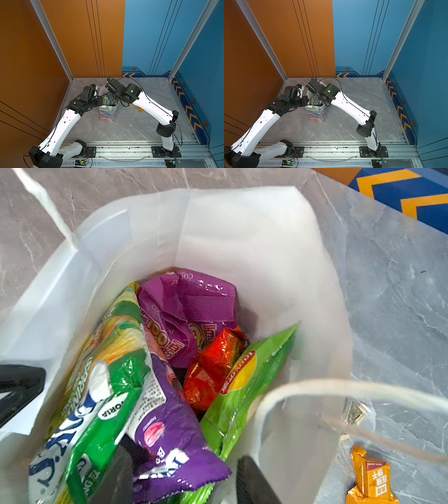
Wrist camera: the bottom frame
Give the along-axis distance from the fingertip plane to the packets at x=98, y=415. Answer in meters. 0.049 m
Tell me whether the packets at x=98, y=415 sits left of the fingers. yes
